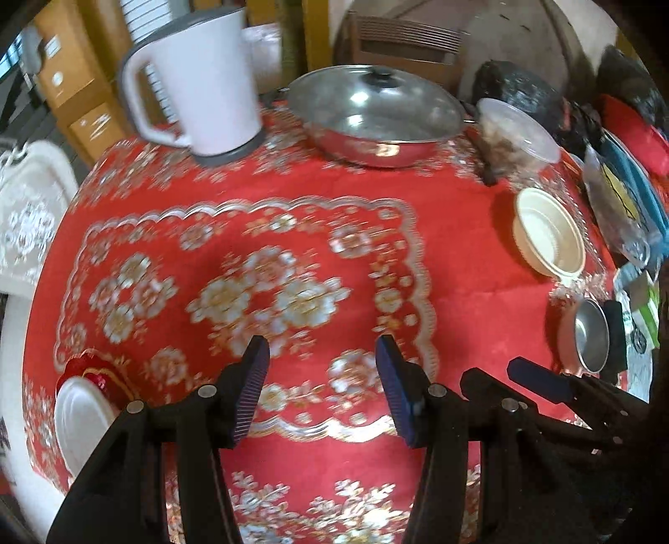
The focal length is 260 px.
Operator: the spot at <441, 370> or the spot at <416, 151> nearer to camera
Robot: The spot at <441, 370>, I think.
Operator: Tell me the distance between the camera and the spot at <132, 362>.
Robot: I'd estimate 23.9 cm.
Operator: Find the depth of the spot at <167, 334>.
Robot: 25.4 cm, roughly.
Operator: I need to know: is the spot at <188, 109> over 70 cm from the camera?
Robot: No.
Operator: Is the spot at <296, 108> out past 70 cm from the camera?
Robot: No.
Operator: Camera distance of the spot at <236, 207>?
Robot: Approximately 32.4 cm.
